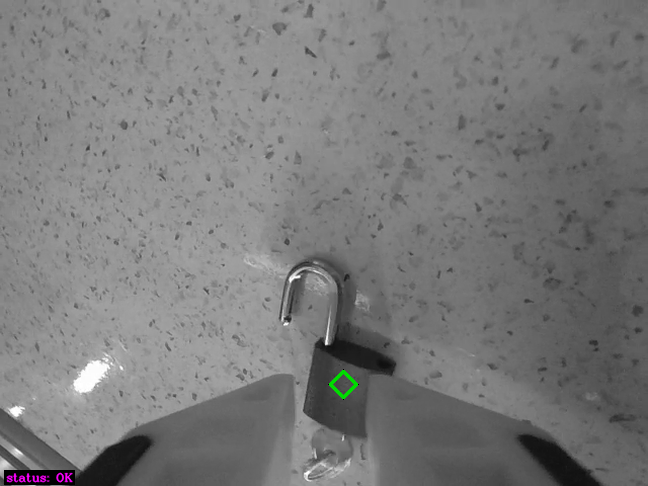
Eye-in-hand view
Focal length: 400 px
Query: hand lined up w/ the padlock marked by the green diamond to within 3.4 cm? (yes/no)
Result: yes
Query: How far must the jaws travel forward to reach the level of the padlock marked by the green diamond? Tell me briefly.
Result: 1.7 cm.
